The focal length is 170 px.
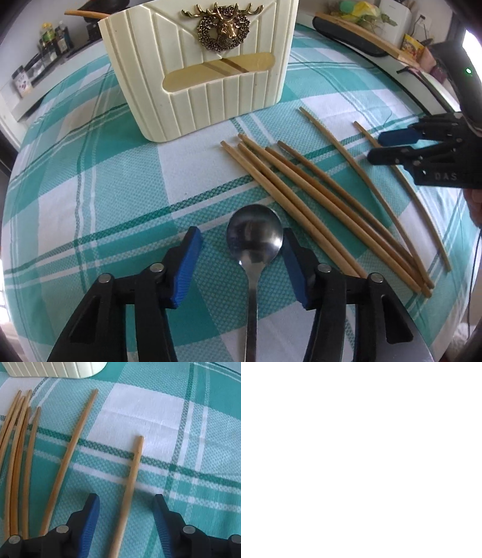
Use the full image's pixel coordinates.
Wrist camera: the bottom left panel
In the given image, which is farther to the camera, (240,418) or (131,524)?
(240,418)

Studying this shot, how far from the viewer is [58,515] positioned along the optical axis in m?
0.12

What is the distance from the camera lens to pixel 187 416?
0.485 ft

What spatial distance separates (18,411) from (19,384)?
0.06m

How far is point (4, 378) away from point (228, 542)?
0.31 metres

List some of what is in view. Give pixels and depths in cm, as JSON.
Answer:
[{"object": "sixth", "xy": [66, 455], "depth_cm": 13.4}, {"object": "desk", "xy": [222, 418], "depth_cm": 14.6}]

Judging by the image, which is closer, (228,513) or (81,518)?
(81,518)

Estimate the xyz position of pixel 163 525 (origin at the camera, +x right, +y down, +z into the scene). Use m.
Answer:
(0.025, 0.039, 0.089)

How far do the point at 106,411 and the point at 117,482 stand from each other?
0.07 meters

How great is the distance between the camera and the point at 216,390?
159 millimetres

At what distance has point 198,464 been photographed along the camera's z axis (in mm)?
131

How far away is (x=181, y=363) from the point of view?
17.5 cm

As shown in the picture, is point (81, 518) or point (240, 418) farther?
point (240, 418)

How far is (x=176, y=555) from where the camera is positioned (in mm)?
67

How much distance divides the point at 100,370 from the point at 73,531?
166mm

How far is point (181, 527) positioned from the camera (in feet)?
0.27

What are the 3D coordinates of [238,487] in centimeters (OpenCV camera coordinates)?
(10.7, 2.6, 12.1)

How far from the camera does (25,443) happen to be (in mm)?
144
